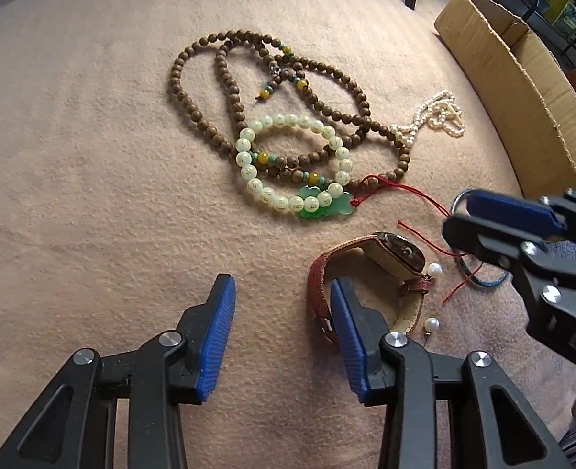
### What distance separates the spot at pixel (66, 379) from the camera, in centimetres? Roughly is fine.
approximately 5 cm

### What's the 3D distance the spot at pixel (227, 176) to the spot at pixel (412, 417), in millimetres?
approximately 130 mm

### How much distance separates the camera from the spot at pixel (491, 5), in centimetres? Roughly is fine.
approximately 20 cm

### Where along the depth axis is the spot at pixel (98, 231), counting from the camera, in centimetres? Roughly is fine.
approximately 12 cm

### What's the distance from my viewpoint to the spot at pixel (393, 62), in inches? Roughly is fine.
approximately 8 in

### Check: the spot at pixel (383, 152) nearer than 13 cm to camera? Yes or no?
no

